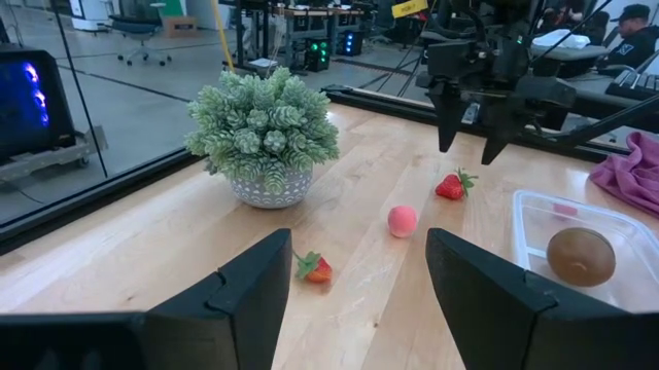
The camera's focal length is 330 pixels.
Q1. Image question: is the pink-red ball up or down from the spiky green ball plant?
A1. Down

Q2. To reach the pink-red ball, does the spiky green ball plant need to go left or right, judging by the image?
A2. Right

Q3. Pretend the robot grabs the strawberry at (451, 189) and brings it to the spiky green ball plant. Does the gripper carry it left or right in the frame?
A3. Left

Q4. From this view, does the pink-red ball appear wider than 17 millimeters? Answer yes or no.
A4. Yes

